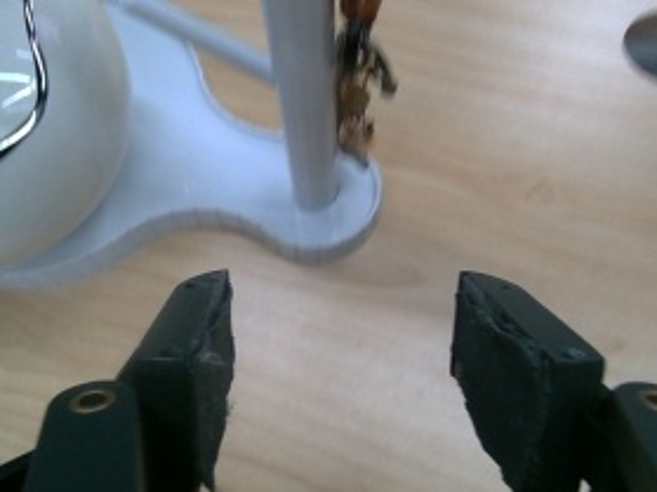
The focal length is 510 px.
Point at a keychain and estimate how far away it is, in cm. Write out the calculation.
Pixel: (363, 67)
Endpoints: (337, 82), (394, 82)
Size in pixels = 394 − 337 = 57 px
Physical size ≈ 1.8 cm
Distance = focal length × physical size ÷ size in pixels = 510 × 1.8 ÷ 57 = 16.1 cm
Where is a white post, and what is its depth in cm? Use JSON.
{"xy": [302, 95], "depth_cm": 16.1}
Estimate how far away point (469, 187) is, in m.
0.235
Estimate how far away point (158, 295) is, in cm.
22.8
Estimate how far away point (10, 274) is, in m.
0.221
